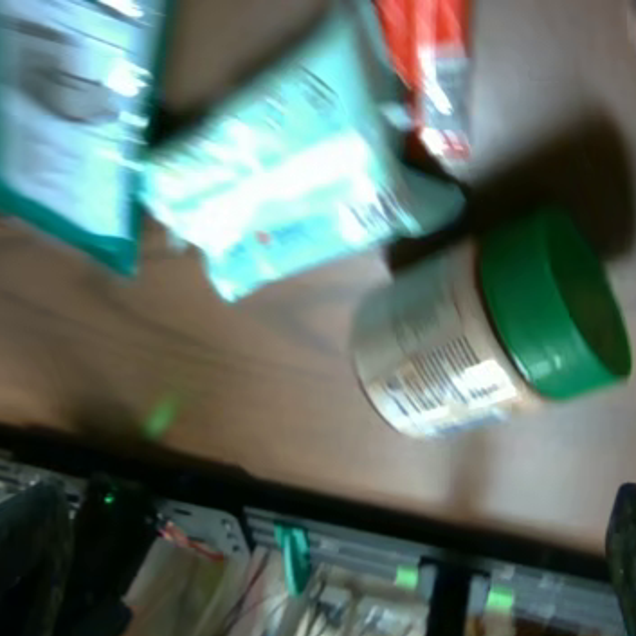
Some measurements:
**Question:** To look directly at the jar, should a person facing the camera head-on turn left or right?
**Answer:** Left.

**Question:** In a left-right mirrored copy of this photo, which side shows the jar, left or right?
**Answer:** Left.

